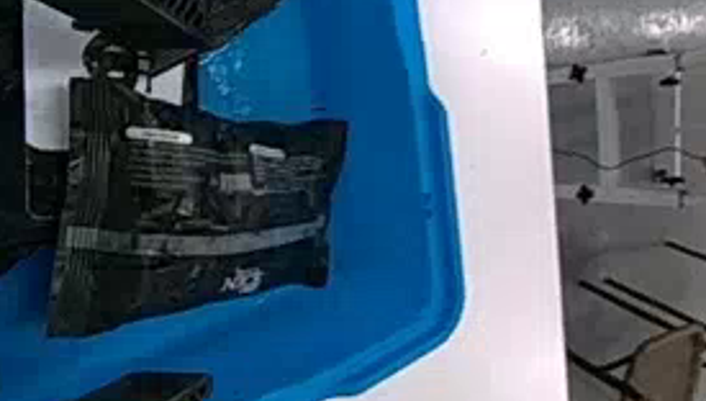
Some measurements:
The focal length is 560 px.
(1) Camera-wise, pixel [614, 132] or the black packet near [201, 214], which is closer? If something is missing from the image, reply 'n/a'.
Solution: The black packet near [201, 214].
